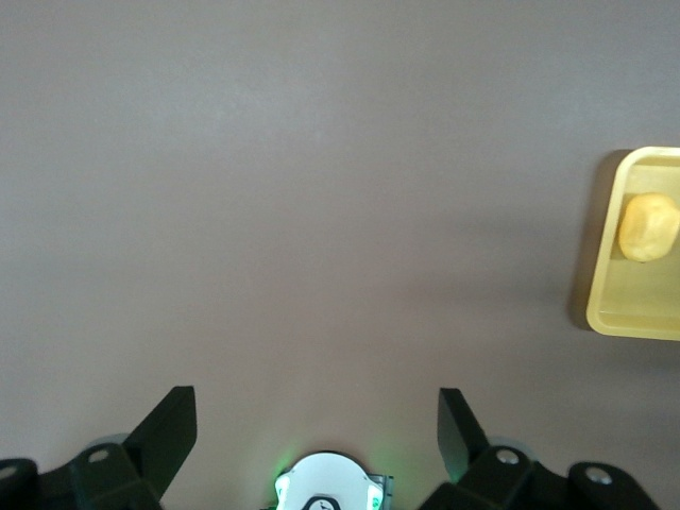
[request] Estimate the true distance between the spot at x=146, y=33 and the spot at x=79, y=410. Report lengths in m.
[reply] about 0.647 metres
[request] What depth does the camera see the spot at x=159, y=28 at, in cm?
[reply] about 56.0 centimetres
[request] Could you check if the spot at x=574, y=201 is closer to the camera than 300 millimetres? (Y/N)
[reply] N
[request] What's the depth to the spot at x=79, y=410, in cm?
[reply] about 74.1 centimetres
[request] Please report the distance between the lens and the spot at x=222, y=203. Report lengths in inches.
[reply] about 24.2 inches
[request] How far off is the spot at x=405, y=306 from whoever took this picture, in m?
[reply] about 0.626 metres
